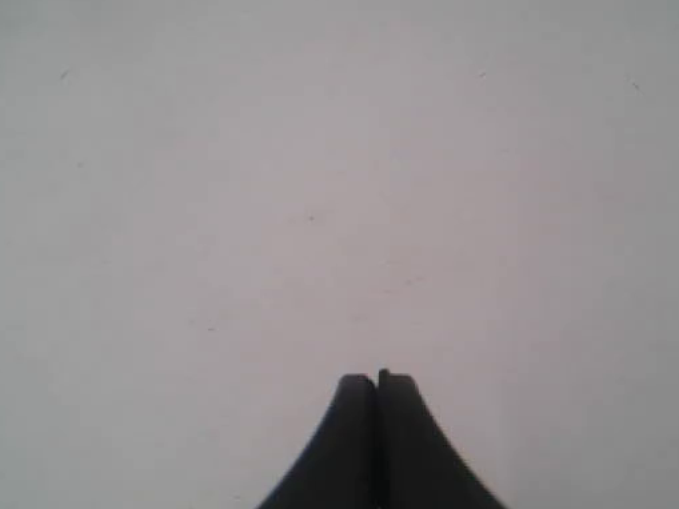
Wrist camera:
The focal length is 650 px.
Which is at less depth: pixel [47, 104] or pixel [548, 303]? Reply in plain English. For pixel [47, 104] versus pixel [548, 303], closer to the camera is pixel [548, 303].
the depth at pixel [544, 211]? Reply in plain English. The depth of pixel [544, 211] is 0.311 m.
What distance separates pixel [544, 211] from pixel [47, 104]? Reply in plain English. The distance of pixel [544, 211] from pixel [47, 104] is about 0.313 m.
